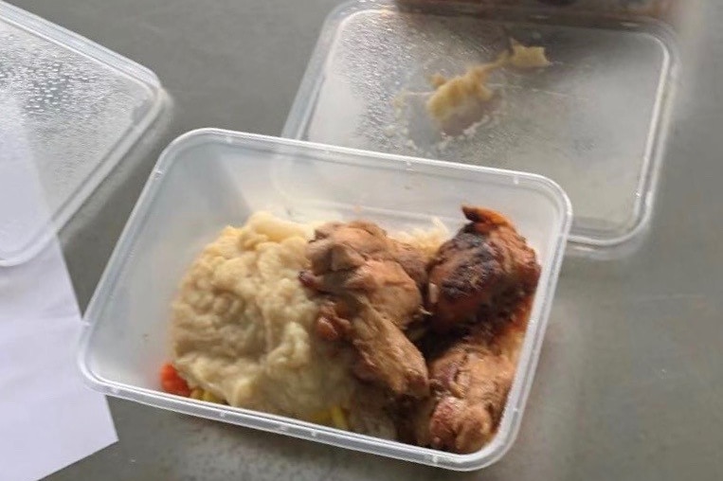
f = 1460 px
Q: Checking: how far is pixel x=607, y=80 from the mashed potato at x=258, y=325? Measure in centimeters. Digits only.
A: 19.7
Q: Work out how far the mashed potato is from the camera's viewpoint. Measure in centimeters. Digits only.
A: 52.1
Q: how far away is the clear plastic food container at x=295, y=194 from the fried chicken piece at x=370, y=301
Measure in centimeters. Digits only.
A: 8.9
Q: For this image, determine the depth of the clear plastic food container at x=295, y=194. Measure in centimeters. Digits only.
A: 58.2
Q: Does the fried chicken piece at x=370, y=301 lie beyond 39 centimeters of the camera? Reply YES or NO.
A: YES.
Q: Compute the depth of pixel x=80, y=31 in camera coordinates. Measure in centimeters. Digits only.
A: 68.0
